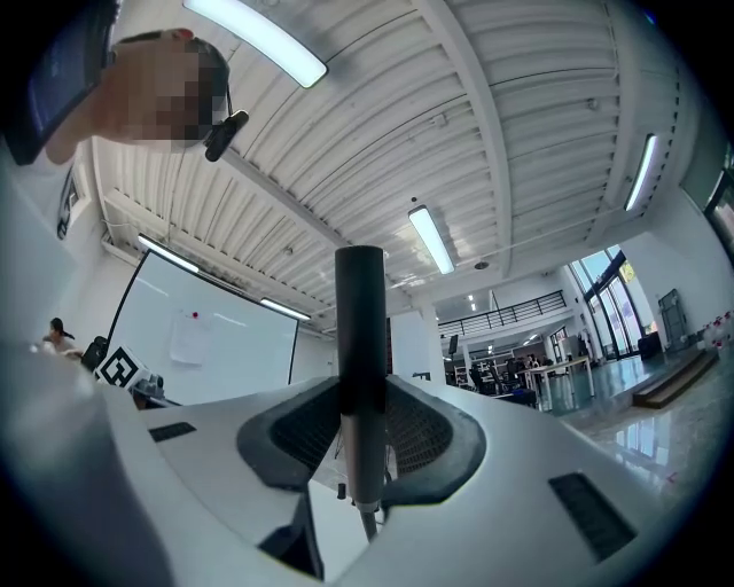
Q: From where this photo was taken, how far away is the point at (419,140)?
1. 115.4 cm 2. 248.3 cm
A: 1
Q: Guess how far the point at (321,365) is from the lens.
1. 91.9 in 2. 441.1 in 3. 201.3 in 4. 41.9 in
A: 3
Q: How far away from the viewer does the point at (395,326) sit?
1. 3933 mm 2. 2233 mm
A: 1
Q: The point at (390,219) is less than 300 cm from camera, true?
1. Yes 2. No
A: 1
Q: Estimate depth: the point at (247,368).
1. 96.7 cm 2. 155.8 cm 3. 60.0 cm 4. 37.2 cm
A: 1
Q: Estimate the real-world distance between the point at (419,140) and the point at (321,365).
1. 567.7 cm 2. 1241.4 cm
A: 1
